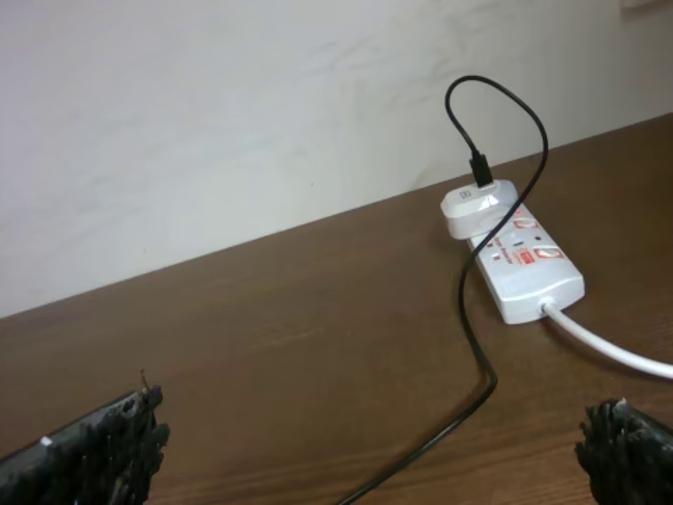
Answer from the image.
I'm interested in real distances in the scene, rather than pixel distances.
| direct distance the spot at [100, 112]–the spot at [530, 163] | 54.0 cm |
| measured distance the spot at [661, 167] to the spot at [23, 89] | 72.9 cm |
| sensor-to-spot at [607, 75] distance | 53.0 cm |
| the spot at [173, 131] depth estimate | 58.8 cm |
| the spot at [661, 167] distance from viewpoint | 44.4 cm |
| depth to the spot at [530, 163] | 56.2 cm |
